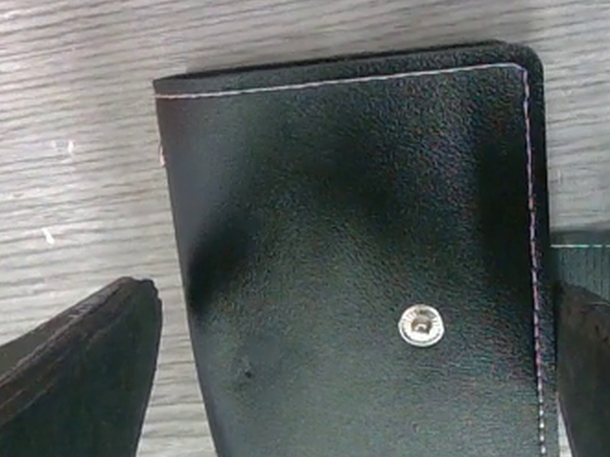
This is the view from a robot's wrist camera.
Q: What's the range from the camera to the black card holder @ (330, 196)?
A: Approximately 14.0 cm
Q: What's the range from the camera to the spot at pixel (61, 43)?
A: Approximately 16.2 cm
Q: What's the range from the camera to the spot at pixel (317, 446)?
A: Approximately 15.5 cm
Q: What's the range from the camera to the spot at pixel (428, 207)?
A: Approximately 13.7 cm
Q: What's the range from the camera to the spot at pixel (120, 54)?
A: Approximately 16.0 cm
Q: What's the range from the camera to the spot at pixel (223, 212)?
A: Approximately 14.5 cm
